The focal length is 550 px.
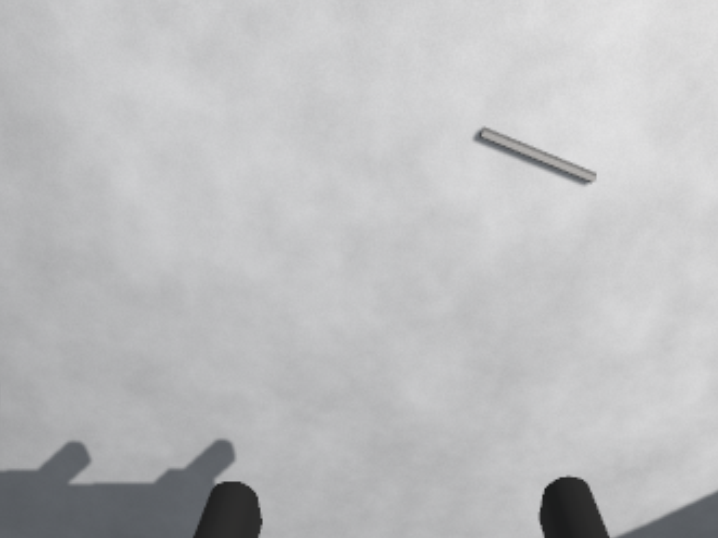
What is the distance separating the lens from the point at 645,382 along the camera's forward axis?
292 mm

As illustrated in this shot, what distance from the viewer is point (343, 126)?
254 mm

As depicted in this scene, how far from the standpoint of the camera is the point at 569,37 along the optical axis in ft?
0.764

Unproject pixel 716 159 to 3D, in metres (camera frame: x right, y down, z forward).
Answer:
(0.162, -0.048, 0.245)

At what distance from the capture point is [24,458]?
347mm

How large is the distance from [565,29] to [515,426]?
204mm

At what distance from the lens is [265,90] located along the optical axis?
0.252 metres

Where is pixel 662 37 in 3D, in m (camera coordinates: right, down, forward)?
(0.124, -0.092, 0.229)

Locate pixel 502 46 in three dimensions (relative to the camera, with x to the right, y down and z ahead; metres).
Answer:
(0.060, -0.089, 0.236)

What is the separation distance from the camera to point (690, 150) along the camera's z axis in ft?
0.802

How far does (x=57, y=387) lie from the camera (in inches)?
12.72

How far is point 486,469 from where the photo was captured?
1.066 ft

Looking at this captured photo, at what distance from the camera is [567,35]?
233mm

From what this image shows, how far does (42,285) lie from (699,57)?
322 millimetres
